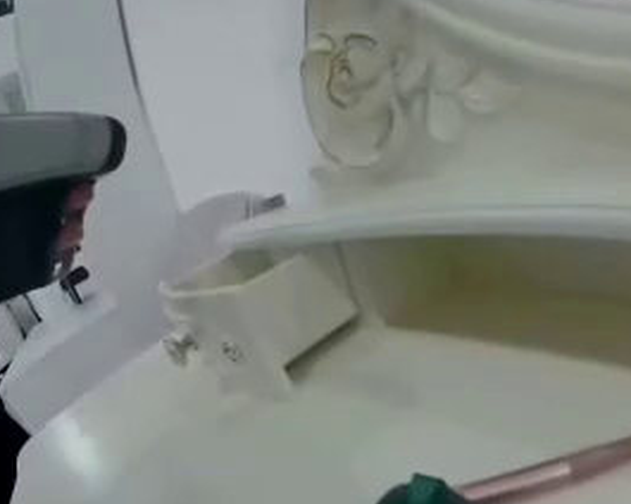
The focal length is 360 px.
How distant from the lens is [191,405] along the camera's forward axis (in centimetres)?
27.1

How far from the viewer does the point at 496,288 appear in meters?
0.254

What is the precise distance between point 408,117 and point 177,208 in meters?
0.844

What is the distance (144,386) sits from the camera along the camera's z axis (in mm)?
350

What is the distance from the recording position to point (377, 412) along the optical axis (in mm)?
177

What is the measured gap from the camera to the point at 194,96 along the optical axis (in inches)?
28.47

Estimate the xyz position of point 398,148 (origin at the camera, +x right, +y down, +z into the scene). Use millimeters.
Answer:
(66, -90, 313)

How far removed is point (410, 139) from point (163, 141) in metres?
0.820

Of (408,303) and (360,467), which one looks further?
(408,303)

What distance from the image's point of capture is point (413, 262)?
27.2 centimetres

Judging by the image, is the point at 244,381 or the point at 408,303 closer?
the point at 244,381

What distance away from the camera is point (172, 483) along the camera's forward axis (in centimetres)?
19.4

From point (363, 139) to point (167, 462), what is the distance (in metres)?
0.299

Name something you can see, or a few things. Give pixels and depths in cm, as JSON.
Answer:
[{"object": "pink cosmetic pencil", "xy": [572, 464], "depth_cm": 9.2}]

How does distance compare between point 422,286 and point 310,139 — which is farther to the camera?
point 310,139

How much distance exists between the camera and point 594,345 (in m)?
0.153

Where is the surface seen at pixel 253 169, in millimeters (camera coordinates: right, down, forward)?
(-100, -131, 629)

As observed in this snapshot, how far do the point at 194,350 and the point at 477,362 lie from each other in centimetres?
19.7
